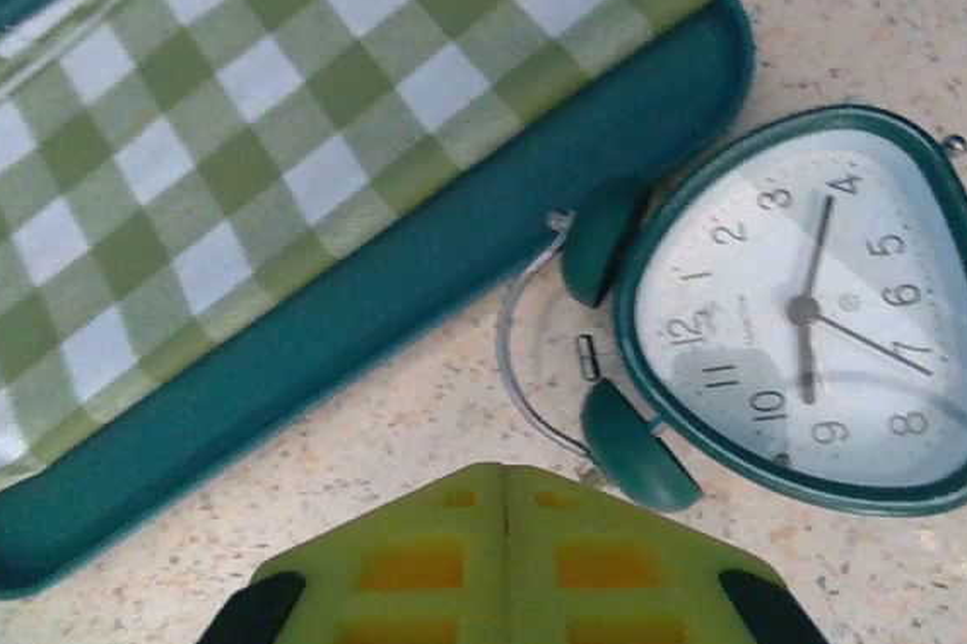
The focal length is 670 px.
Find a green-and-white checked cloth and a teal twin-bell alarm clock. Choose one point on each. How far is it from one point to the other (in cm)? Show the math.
Green-and-white checked cloth: at (293, 94), depth: about 22.8 cm
Teal twin-bell alarm clock: at (807, 316), depth: about 14.8 cm
Gap in the image plane: about 15.5 cm
Depth gap = 22.8 - 14.8 = 8.0 cm
Total distance = sqrt(gap in the image plane^2 + depth gap^2) = sqrt(15.5^2 + 8.0^2) = 17.4 cm
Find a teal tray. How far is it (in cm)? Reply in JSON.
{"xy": [380, 296], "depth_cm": 20.9}
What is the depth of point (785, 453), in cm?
14.4
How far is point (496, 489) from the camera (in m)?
0.082
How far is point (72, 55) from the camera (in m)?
0.251
